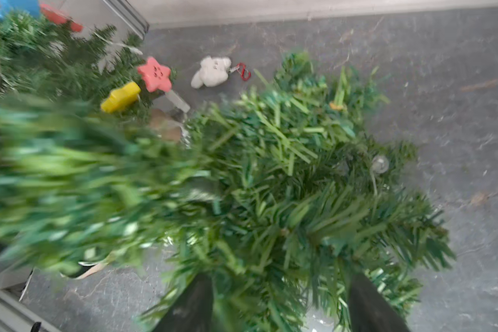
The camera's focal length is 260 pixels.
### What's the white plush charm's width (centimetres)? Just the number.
8

